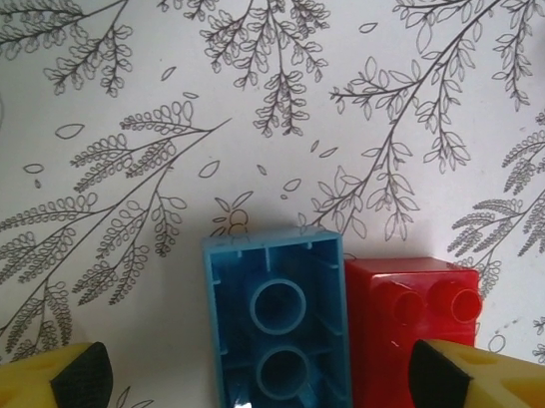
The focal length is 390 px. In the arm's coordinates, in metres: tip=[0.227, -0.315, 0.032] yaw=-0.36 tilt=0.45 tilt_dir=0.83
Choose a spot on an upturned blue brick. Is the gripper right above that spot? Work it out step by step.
Upturned blue brick: pixel (277, 367)
Where the gripper would land: (258, 360)
Offset right in the picture ≈ 0.005 m
Offset up in the picture ≈ -0.002 m
Picture right, in the arm's axes = (cos(yaw), sin(yaw)) = (cos(-0.36), sin(-0.36)) = (0.936, -0.352)
Picture up, in the arm's axes = (-sin(yaw), cos(yaw)) = (0.352, 0.936)
Move = offset right × picture right + offset up × picture up = 0.005 × (0.936, -0.352) + (-0.002) × (0.352, 0.936) = (0.004, -0.004) m
New position = tip + move = (0.227, -0.315) + (0.004, -0.004) = (0.231, -0.319) m
Distance to move = √(0.004² + (-0.004)²) = 0.006 m
Lined up (within 0.02 m)? 0.006 < 0.02, so yes
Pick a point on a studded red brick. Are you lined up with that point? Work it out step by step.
Studded red brick: pixel (407, 327)
Where the gripper would land: (258, 360)
Offset right in the picture ≈ 0.040 m
Offset up in the picture ≈ 0.005 m
Picture right, in the arm's axes = (cos(yaw), sin(yaw)) = (cos(-0.36), sin(-0.36)) = (0.936, -0.352)
Picture up, in the arm's axes = (-sin(yaw), cos(yaw)) = (0.352, 0.936)
Move = offset right × picture right + offset up × picture up = 0.040 × (0.936, -0.352) + 0.005 × (0.352, 0.936) = (0.039, -0.009) m
New position = tip + move = (0.227, -0.315) + (0.039, -0.009) = (0.266, -0.324) m
Distance to move = √(0.039² + (-0.009)²) = 0.040 m
Lined up (within 0.02 m)? 0.040 ≥ 0.02, so no
